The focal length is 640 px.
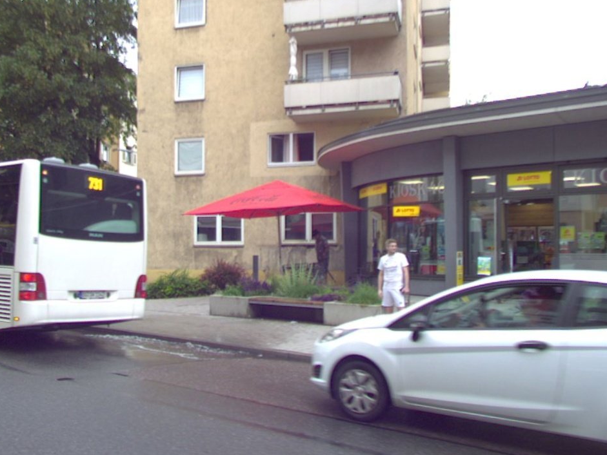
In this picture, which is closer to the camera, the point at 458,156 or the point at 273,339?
the point at 273,339

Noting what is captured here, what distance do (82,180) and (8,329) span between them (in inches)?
95.2

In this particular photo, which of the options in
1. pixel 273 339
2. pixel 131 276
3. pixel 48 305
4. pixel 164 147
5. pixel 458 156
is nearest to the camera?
pixel 48 305

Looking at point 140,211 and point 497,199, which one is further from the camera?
point 497,199

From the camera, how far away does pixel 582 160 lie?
47.9 ft

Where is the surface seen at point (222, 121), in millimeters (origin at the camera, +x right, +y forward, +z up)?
(-3010, 23466, 3769)

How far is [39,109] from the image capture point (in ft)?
76.9

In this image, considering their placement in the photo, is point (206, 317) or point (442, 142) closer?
point (206, 317)

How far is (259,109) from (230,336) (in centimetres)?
1290

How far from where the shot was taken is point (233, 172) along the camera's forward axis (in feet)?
76.5

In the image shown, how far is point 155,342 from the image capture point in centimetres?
1155

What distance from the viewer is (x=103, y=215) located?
389 inches

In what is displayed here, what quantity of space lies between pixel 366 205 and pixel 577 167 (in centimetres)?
661

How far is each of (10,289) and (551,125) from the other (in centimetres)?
1171

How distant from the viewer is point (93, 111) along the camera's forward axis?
25.2 meters

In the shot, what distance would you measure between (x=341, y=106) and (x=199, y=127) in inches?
208

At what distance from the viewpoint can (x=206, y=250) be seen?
2338cm

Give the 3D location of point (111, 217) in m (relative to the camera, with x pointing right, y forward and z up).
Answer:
(-3.04, 9.88, 0.16)

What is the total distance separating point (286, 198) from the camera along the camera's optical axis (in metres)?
16.6

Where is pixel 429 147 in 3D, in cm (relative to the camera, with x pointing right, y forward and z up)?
(306, 1658, 192)

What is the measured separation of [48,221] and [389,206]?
12.2 metres

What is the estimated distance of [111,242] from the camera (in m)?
9.86

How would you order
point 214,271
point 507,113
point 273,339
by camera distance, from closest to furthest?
point 273,339 → point 507,113 → point 214,271
